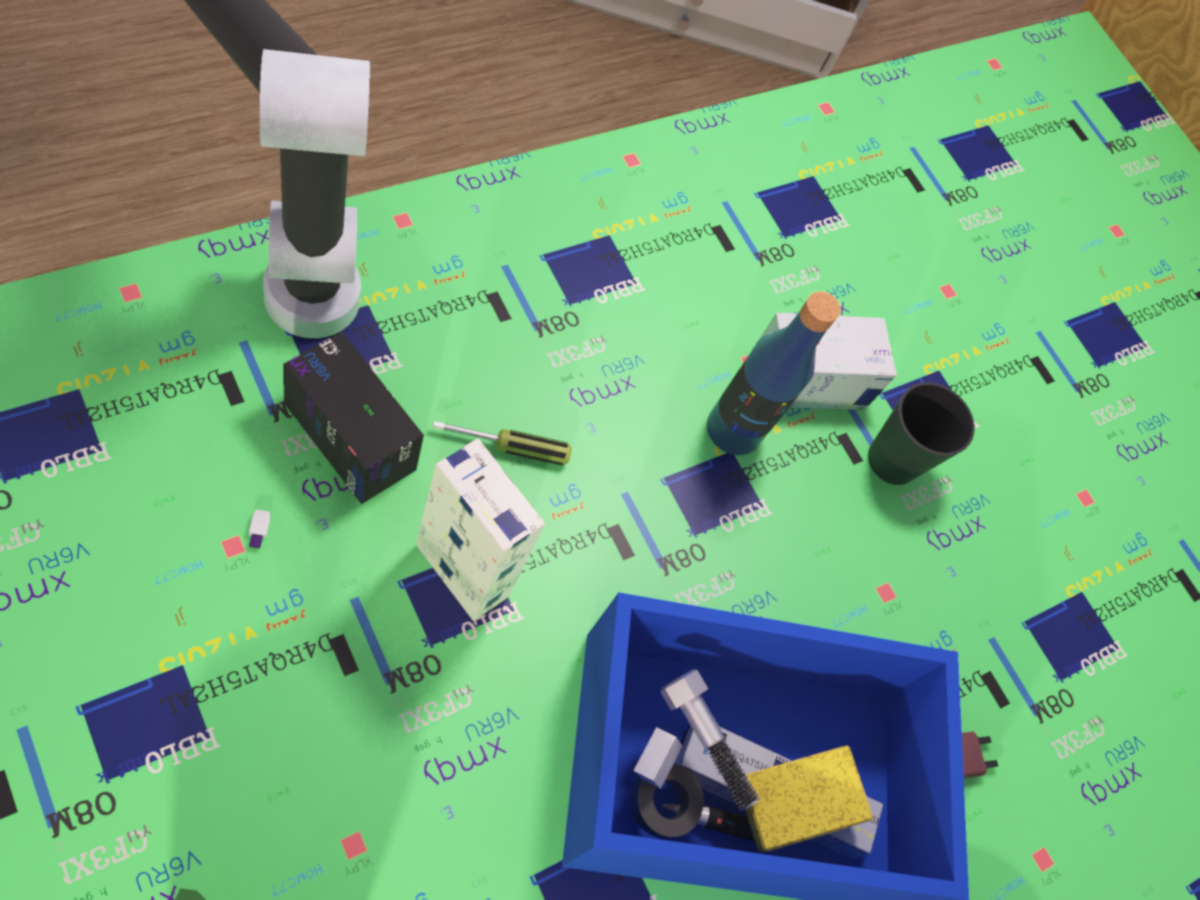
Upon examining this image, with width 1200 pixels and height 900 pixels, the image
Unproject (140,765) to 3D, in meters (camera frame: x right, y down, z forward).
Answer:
(-0.363, 0.250, 0.928)

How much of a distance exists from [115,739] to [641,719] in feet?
1.42

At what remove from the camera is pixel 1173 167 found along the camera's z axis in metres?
1.51

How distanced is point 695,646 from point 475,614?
0.636 ft

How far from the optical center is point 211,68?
2074mm

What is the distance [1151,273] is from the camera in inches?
56.00

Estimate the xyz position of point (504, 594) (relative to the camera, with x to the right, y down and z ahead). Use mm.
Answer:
(-84, 127, 1035)

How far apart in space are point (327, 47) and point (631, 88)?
1.893 feet

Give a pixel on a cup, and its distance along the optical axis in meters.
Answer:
[928, 426], 1.194 meters

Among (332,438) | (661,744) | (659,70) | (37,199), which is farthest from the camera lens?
(659,70)

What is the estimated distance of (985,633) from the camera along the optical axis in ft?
3.78

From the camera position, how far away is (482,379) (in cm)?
114.9

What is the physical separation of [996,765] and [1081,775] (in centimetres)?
9.4

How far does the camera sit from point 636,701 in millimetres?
1040

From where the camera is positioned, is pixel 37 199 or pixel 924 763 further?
pixel 37 199

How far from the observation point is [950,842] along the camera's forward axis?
36.62 inches

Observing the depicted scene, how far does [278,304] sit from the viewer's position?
1.09 metres

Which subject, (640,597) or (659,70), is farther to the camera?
(659,70)
